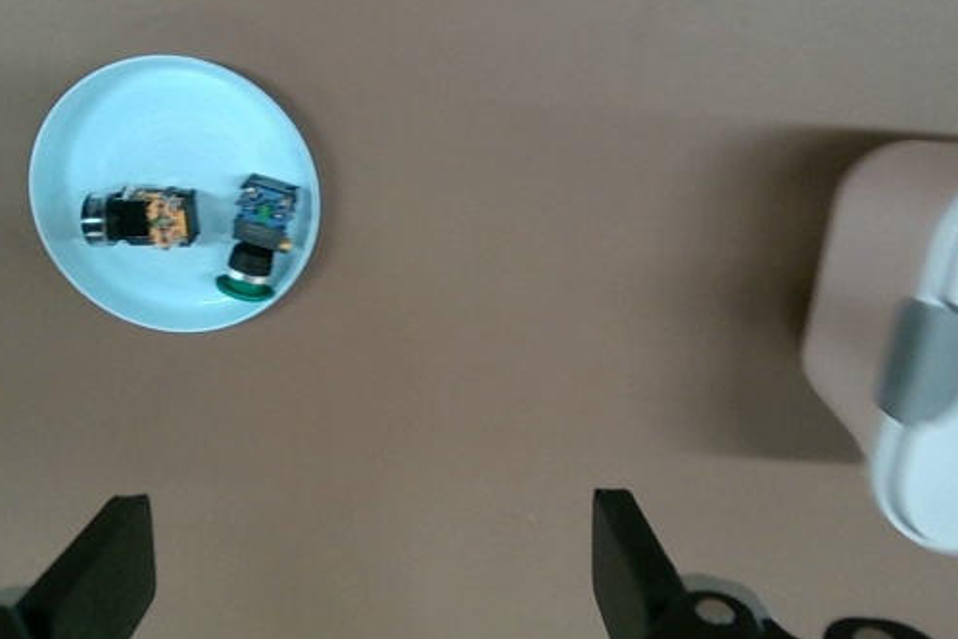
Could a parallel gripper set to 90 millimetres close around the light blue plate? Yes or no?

No

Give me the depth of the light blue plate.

About 480 millimetres

